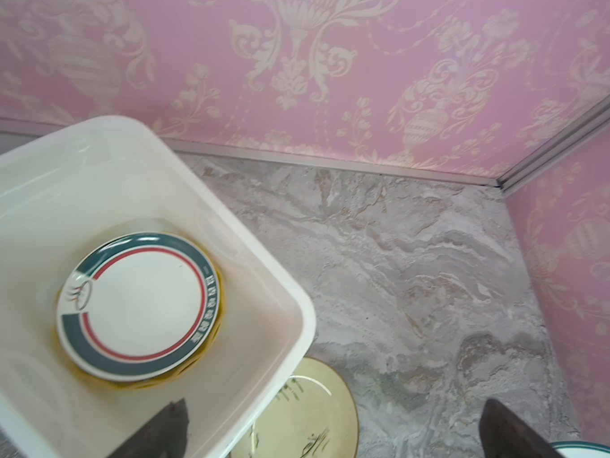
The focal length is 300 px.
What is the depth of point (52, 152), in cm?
31.0
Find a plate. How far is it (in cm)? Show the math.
Location: (138, 304)
Opposite edges: (92, 251), (183, 361)
Size in the image = √((183 − 92)² + (361 − 251)²) = 143 px
Real size ≈ 18.3 cm
Depth = focal length × real size / size in the image = 300 × 18.3 / 143 = 38.4 cm
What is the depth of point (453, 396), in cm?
52.4
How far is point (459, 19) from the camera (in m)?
0.418
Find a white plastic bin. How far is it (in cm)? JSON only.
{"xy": [3, 228], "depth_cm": 31.7}
